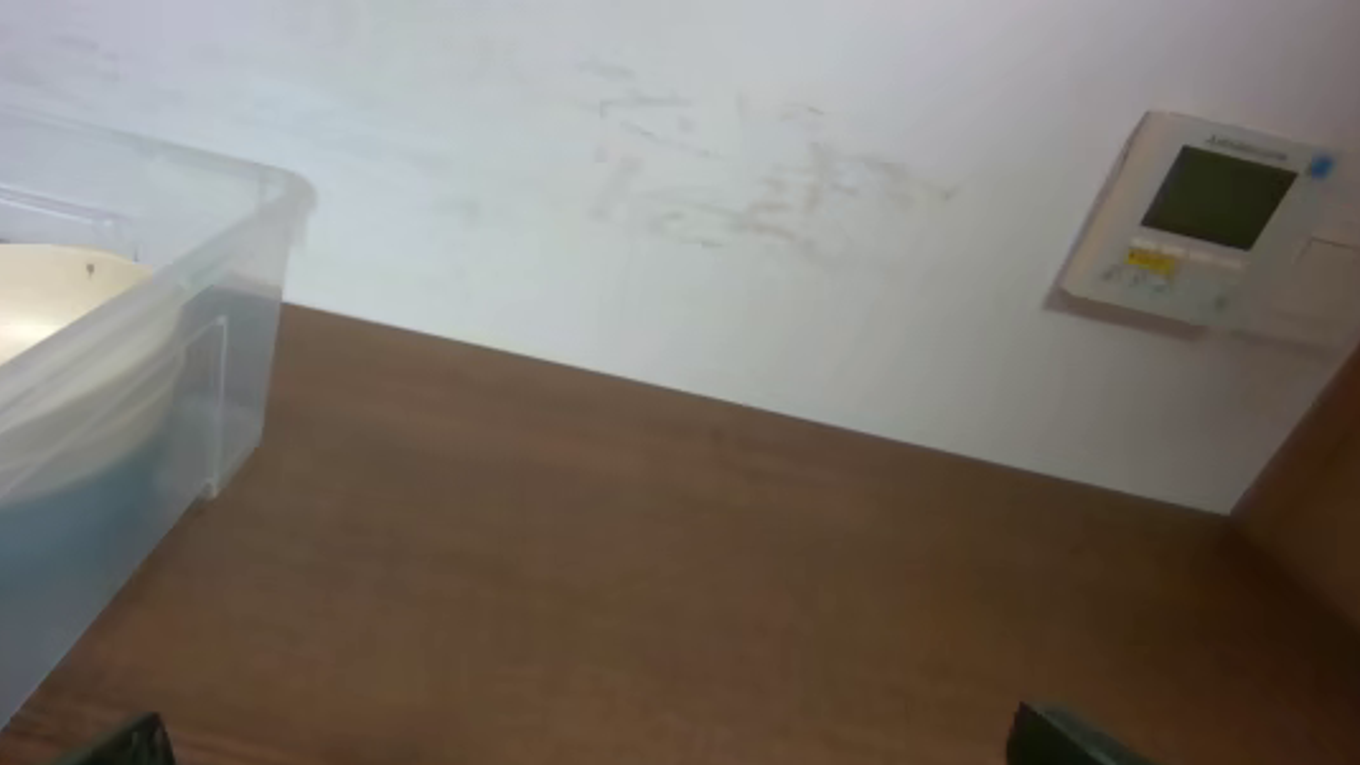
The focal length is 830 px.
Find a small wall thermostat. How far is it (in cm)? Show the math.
Position in the image: (1203, 217)
Edges: (1175, 317), (1222, 124)
Apparent span = sqrt((1222 - 1175)^2 + (317 - 124)^2) = 199 px
Real span: about 12.9 cm
Depth = focal length * real span / apparent span = 830 * 12.9 / 199 = 53.8 cm
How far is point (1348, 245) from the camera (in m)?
0.564
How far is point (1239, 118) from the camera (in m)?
0.532
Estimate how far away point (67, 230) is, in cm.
41.4
